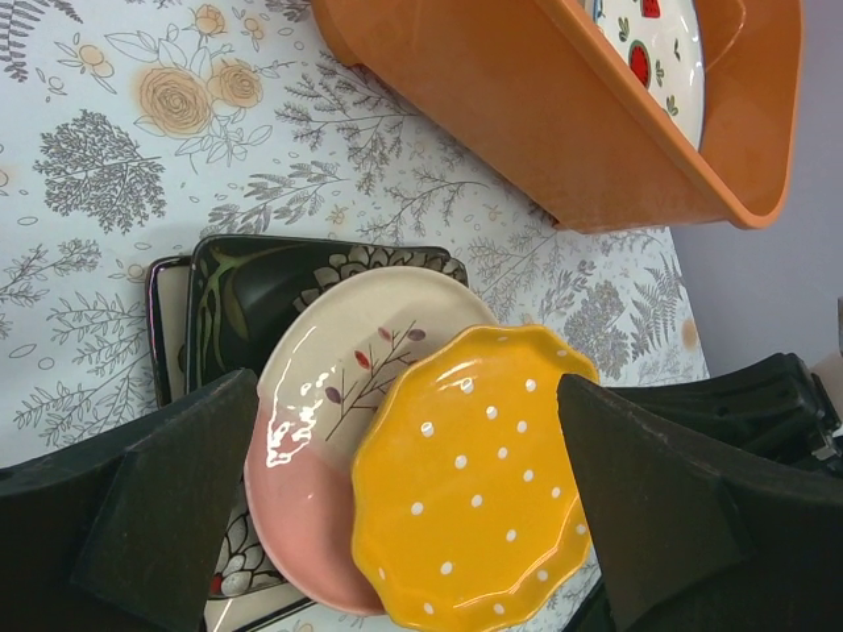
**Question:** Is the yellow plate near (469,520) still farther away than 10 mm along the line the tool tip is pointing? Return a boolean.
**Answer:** true

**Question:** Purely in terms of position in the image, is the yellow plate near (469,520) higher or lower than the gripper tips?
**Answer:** lower

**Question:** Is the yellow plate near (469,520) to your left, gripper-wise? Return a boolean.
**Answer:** false

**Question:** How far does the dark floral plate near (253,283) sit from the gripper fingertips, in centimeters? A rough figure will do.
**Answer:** about 17 cm

